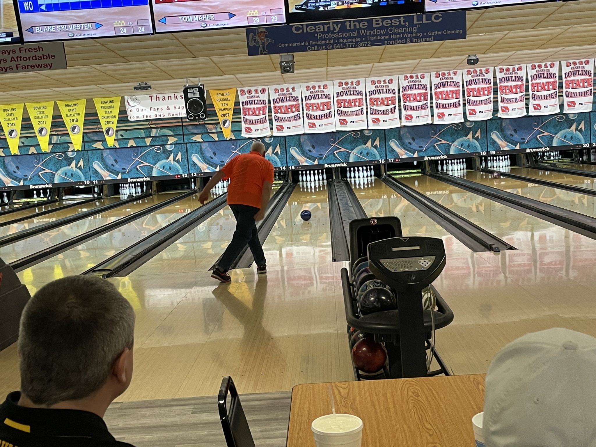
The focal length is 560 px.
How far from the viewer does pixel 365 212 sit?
842 centimetres

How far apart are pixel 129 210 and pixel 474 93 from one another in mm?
7007

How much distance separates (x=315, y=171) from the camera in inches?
556

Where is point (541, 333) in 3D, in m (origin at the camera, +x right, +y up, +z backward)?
(0.29, -0.13, -0.68)

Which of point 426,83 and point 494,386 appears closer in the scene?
point 494,386

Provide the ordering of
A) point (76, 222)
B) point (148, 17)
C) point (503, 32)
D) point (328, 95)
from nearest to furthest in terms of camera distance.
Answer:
point (148, 17) < point (503, 32) < point (76, 222) < point (328, 95)

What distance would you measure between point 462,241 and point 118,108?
778 cm

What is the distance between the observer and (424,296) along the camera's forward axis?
2396 millimetres

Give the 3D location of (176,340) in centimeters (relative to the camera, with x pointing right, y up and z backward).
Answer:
(-76, -73, -351)

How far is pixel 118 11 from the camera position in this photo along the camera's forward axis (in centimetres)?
396

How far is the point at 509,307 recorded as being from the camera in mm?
3607

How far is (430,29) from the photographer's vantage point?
398 centimetres

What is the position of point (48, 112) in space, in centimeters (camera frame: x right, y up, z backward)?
(-482, 215, -1084)

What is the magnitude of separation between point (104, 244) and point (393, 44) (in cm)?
479

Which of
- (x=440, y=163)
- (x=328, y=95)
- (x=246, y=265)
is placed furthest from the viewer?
(x=440, y=163)

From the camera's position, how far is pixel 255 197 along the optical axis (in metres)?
4.80

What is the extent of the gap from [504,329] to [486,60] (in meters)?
8.00

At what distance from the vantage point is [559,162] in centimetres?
1355

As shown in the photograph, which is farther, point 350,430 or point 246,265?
point 246,265

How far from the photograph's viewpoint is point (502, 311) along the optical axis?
3547 millimetres

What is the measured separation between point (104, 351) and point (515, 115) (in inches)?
468

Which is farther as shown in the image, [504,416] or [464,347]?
[464,347]

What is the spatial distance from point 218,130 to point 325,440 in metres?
12.3
